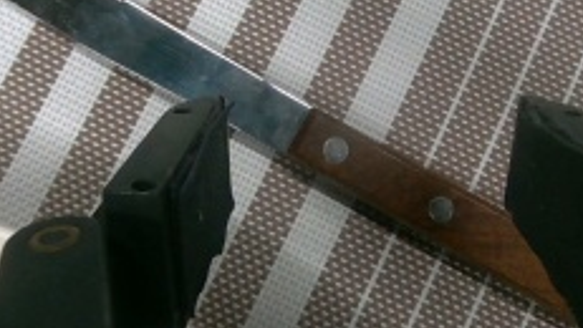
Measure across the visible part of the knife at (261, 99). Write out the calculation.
Real span ≈ 1.3 cm
Endpoints: (245, 129), (271, 83)
Span in pixels = √((271 - 245)² + (129 - 83)²) = 53 px
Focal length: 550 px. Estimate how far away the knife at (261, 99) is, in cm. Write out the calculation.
Distance = focal length · real span / span in pixels = 550 · 1.3 / 53 = 13.5 cm
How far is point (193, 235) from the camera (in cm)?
7.6
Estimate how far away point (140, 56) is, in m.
0.13
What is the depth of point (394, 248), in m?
0.13
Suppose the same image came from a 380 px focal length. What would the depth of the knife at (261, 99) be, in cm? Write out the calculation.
Distance = focal length · real span / span in pixels = 380 · 1.3 / 53 = 9.3 cm
